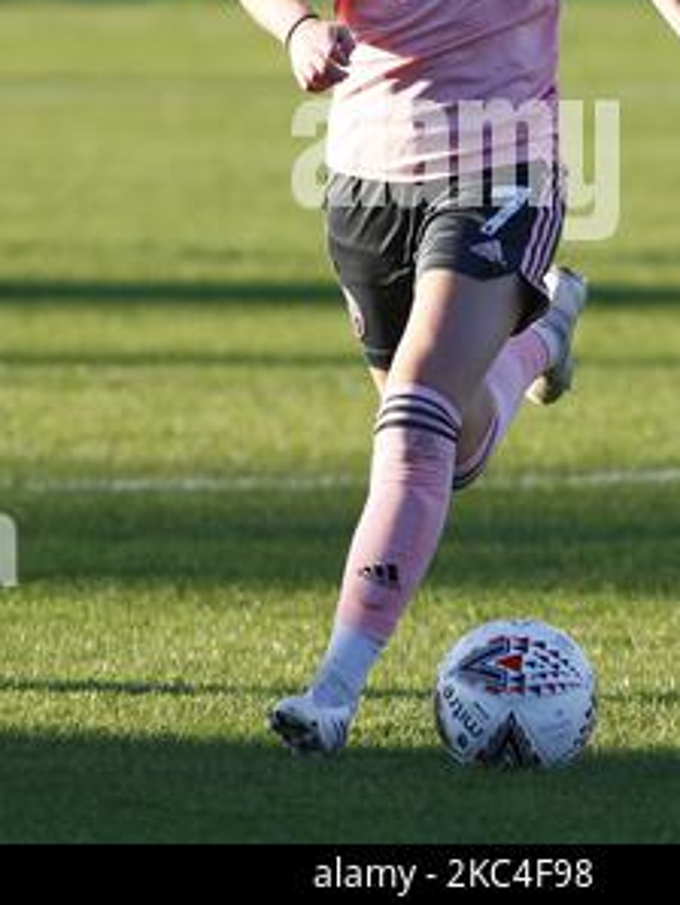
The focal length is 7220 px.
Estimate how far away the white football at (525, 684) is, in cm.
1304.7
